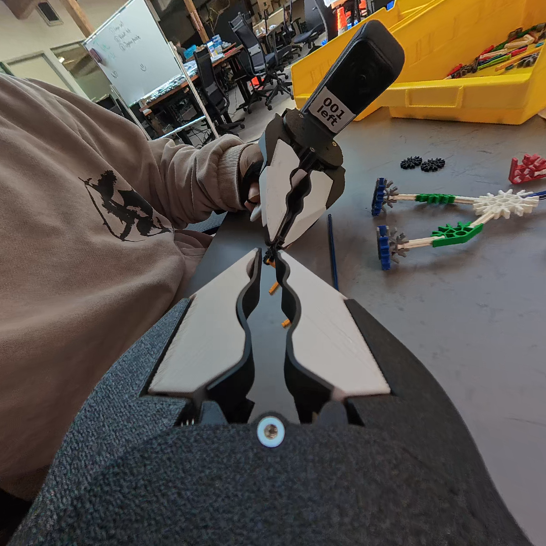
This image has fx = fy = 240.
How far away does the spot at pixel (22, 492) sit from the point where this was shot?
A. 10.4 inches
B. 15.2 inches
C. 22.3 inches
A
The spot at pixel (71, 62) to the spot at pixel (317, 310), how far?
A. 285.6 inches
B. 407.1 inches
A
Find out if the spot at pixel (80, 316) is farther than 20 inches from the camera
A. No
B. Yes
A
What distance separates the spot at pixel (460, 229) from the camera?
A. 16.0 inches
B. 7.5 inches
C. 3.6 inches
B
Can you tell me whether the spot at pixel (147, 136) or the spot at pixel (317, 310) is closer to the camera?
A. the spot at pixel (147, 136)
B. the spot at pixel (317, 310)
B
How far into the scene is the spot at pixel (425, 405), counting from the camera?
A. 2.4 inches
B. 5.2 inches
A
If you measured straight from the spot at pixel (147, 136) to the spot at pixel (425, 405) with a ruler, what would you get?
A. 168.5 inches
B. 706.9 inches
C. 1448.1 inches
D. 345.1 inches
A
